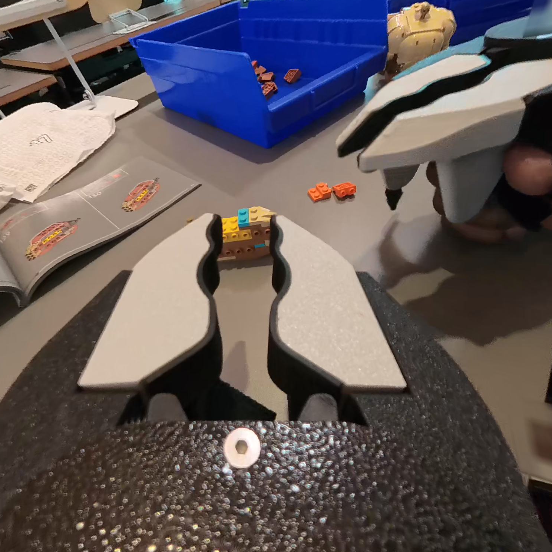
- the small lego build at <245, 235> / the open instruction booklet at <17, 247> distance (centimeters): 22
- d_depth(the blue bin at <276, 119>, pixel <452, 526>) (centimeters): 25
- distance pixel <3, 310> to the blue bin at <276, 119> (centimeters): 30
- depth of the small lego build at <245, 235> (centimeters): 21
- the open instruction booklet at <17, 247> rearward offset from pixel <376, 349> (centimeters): 18
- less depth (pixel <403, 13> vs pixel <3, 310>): pixel <3, 310>
